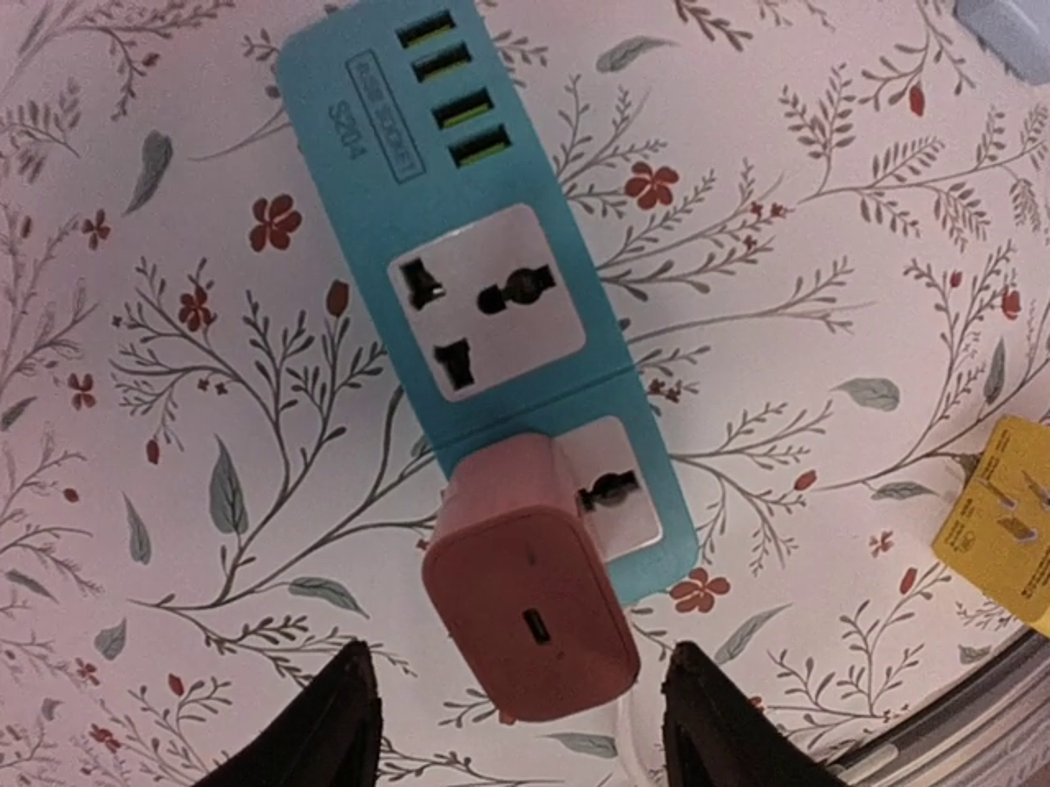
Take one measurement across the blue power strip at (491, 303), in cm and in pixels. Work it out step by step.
Physical size ≈ 4.7 cm
Edges: (387, 348), (591, 262)
Size in pixels = √((591 - 387)² + (348 - 262)²) = 221 px
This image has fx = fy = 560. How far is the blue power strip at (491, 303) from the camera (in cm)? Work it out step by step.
Depth = focal length · physical size / size in pixels = 560 · 4.7 / 221 = 11.9 cm
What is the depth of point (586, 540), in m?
0.081
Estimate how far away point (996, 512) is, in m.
0.138
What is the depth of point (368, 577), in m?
0.161
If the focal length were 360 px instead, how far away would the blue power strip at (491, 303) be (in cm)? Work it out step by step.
Depth = focal length · physical size / size in pixels = 360 · 4.7 / 221 = 7.7 cm
